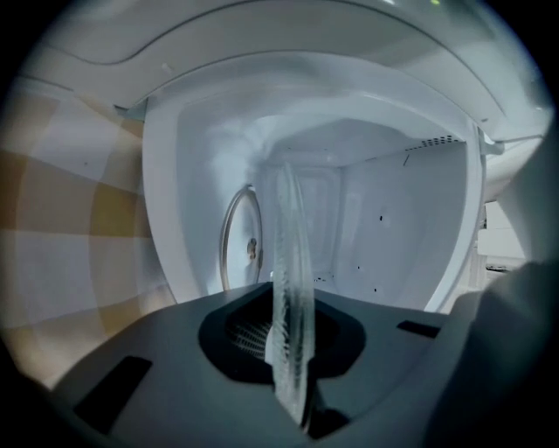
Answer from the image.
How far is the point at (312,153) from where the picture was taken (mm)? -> ~229 mm.
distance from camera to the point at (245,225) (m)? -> ~0.185 m.
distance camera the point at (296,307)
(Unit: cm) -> ~7.5 cm.
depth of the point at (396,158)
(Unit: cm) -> ~11.2 cm.
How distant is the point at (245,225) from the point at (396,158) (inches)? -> ~8.3 in.
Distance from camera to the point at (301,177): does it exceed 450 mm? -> No.
